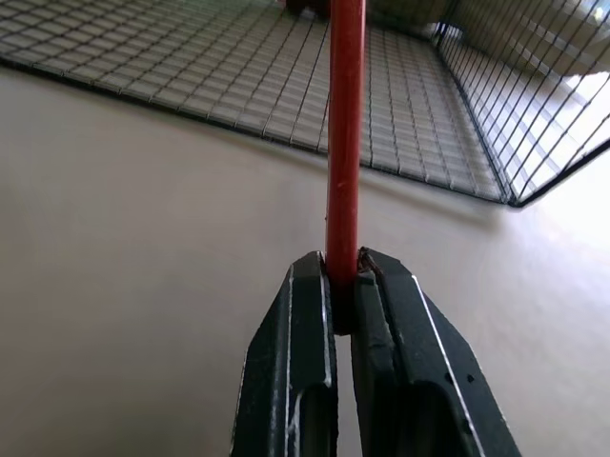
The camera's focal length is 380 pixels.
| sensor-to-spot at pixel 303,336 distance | 6 cm |
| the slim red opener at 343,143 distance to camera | 8 cm |
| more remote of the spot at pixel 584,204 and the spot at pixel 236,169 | the spot at pixel 584,204 |
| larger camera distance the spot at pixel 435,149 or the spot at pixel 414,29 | the spot at pixel 414,29 |
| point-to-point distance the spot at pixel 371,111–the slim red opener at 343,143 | 17 cm |
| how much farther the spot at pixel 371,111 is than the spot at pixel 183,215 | 10 cm |
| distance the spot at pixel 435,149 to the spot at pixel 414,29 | 22 cm |
